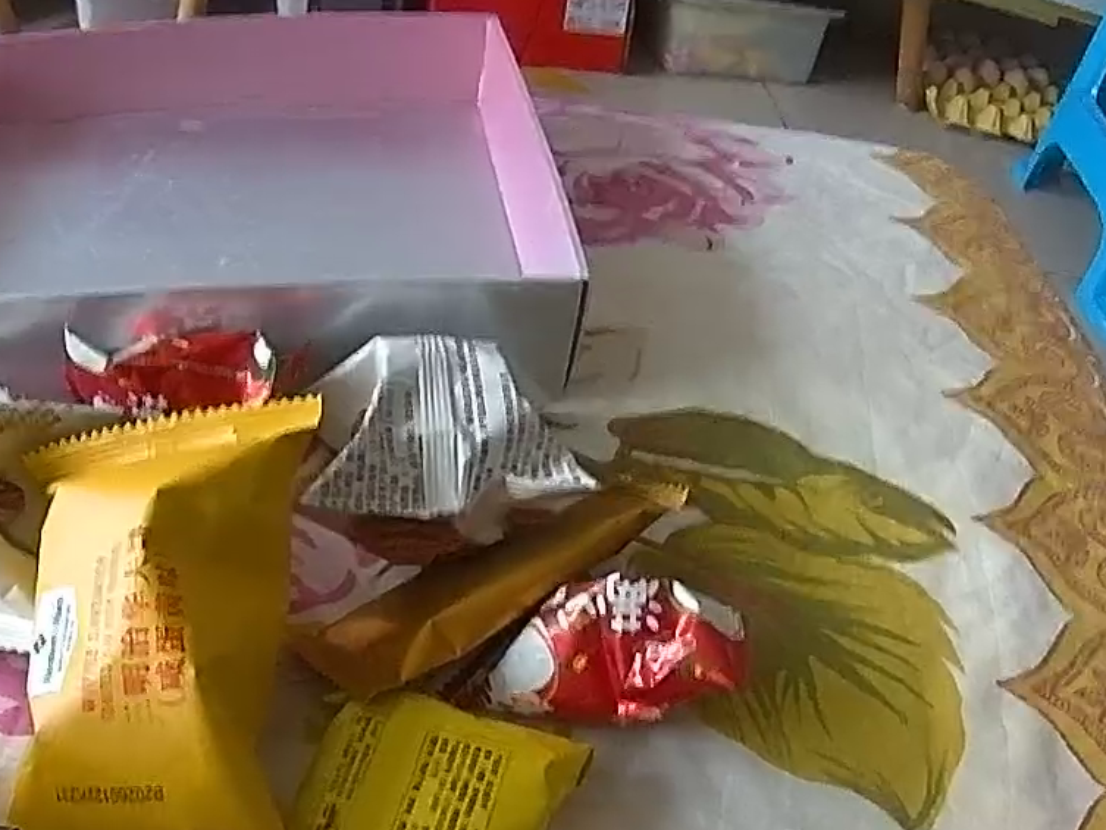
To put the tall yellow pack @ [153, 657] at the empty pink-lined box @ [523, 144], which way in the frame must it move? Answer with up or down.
up

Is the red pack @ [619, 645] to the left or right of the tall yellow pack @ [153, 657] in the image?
right

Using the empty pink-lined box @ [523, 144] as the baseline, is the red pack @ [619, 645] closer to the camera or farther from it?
closer

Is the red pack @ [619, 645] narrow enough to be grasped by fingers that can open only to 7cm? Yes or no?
yes

